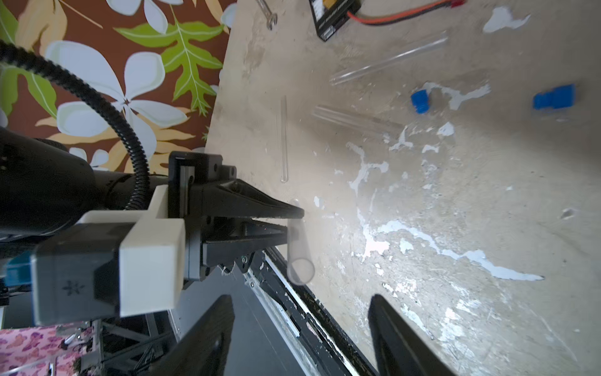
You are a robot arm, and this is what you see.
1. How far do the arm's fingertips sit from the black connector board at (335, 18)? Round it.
Approximately 0.35 m
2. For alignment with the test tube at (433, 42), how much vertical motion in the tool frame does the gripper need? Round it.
Up by 0.12 m
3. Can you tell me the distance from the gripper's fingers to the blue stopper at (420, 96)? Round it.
Approximately 0.24 m
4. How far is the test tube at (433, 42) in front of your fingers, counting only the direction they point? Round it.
Approximately 0.21 m
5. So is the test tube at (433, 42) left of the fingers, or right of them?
Right
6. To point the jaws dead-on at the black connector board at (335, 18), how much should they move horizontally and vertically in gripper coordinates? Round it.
Right by 0.05 m, up by 0.15 m
